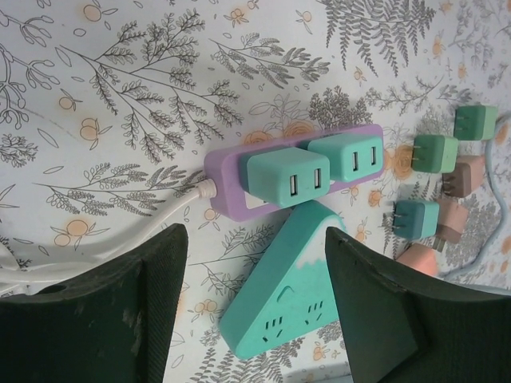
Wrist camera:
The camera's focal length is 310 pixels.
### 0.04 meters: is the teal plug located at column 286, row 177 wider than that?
yes

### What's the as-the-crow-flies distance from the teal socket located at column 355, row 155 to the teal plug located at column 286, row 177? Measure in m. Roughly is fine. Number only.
0.06

